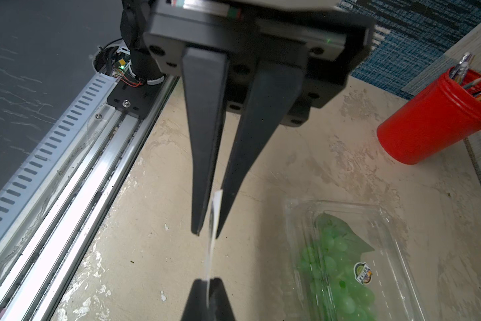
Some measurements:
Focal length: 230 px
Aligning the TCP with the round sticker at pixel (362,274) requires a shift to the right.
Along the tool axis, the round sticker at pixel (362,274) sits beyond the tool tip by 4.6 inches.
